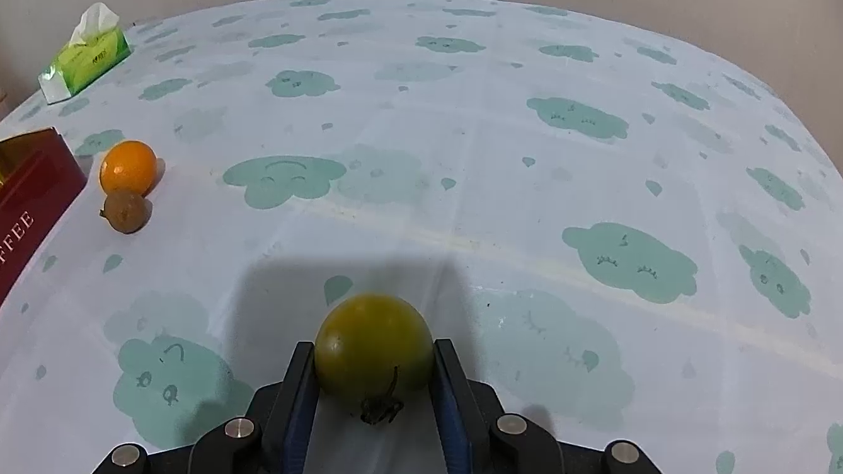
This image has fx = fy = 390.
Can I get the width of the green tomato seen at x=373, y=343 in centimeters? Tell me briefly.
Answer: 3.3 centimeters, roughly.
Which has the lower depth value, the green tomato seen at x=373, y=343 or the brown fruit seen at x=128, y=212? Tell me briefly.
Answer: The green tomato, I think.
